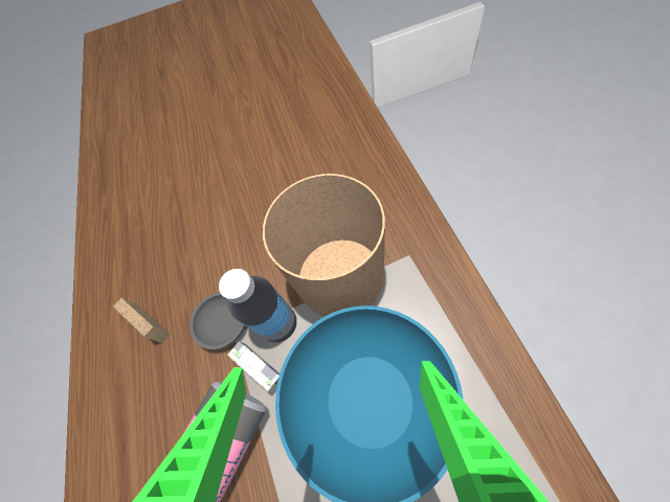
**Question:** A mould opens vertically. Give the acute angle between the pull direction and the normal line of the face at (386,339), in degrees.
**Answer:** 54

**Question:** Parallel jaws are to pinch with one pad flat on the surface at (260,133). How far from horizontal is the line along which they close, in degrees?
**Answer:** 90

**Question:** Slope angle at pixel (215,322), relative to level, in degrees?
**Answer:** 0

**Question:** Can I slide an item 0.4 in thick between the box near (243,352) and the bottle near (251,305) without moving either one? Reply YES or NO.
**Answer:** YES

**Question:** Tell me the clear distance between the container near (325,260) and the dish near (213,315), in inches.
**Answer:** 2.8

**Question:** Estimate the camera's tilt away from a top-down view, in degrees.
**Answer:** 28

